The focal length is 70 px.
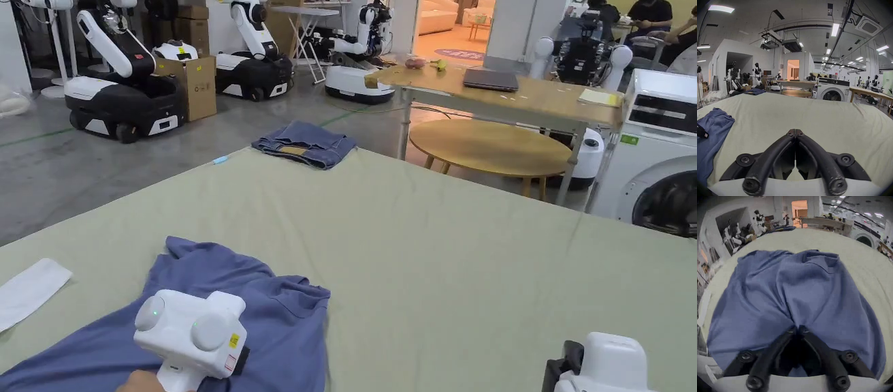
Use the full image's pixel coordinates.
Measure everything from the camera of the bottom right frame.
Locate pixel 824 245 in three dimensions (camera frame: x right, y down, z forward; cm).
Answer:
(12.4, -20.8, 25.1)

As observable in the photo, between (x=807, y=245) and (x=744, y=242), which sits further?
(x=744, y=242)

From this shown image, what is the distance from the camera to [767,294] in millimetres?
184

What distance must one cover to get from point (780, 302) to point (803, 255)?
15.3 cm

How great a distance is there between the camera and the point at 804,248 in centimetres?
23.1

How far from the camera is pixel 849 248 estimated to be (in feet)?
0.84

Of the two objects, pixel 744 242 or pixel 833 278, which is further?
pixel 744 242

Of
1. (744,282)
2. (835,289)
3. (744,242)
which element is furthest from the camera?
(744,242)

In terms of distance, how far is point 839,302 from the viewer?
0.15 m

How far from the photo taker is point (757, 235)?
7.247ft

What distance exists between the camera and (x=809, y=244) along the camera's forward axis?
0.26 m

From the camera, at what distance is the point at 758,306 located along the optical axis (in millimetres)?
178

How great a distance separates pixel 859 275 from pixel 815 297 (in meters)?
0.15

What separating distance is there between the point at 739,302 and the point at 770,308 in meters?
0.12

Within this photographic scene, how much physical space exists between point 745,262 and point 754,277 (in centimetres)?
11.6

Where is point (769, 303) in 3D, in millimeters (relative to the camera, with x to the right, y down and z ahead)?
(-65, 23, 177)

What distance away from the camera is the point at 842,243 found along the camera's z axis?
0.29 metres

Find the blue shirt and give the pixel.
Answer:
[793, 302]
